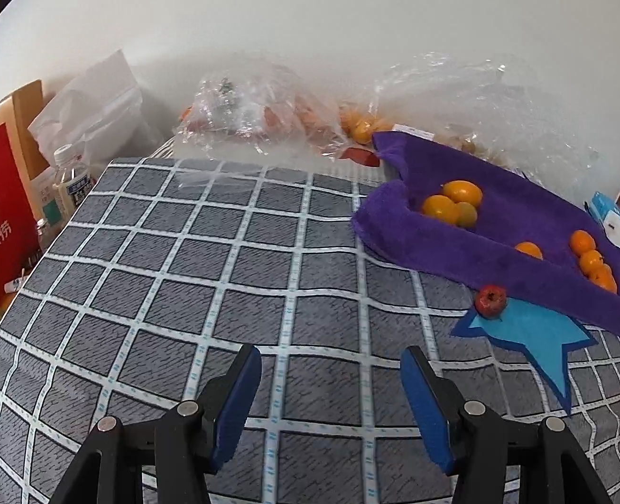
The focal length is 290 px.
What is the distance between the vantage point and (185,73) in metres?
0.42

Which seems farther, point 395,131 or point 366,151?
point 366,151

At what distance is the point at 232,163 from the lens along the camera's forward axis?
0.854 ft

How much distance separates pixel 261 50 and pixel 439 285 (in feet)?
1.47

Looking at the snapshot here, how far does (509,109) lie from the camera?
35.8 cm

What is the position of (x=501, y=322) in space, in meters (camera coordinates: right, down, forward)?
(0.136, 0.048, 0.171)

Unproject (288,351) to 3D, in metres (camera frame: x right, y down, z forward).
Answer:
(-0.012, 0.050, 0.141)

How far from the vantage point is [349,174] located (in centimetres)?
30.6

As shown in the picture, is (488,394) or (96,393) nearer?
(96,393)

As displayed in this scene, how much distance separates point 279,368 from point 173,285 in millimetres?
84

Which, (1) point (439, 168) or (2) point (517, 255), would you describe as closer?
(2) point (517, 255)

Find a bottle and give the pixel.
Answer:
(68, 180)

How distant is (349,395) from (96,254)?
194 mm

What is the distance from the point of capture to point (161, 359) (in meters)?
0.13

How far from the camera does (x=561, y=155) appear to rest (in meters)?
0.34

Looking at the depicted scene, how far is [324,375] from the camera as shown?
5.22 inches

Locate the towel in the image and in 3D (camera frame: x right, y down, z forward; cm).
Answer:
[502,251], at (13.5, -0.3, 17.3)

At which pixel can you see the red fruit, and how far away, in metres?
(490, 301), 0.166 metres

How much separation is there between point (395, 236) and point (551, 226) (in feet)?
0.93

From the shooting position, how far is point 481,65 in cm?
28.6
